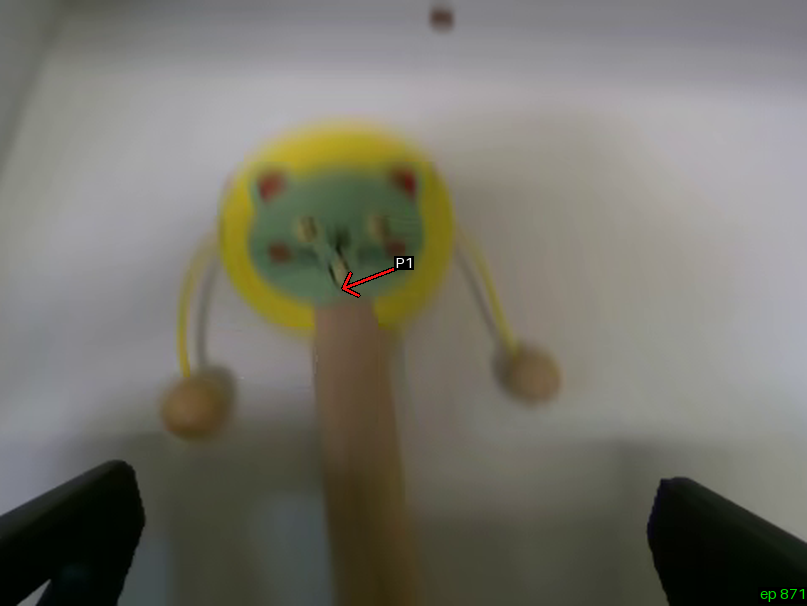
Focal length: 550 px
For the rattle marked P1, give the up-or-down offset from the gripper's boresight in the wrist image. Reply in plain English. Relative to where the jaws point in the wrist view, the rattle marked P1 is 18 mm up.
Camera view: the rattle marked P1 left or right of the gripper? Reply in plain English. For alignment with the rattle marked P1, the direction of travel is left.
